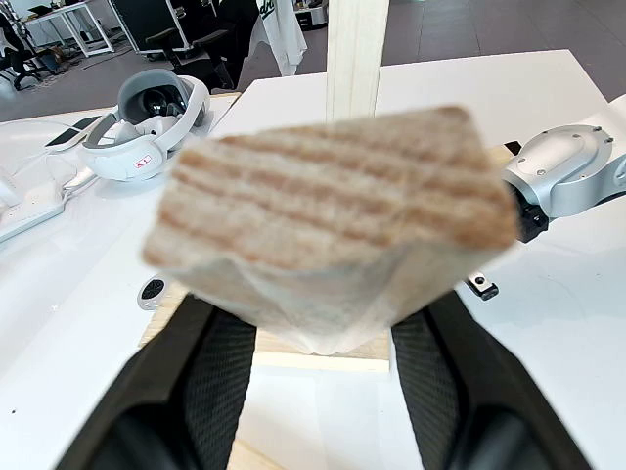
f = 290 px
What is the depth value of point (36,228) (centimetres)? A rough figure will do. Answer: Point (36,228) sits about 50 cm away.
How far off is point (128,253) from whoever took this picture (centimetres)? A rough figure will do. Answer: It's about 42 cm away.
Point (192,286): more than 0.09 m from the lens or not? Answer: No.
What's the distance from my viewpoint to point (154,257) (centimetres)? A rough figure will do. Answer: Looks like 6 cm.
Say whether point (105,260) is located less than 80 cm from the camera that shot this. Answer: Yes.
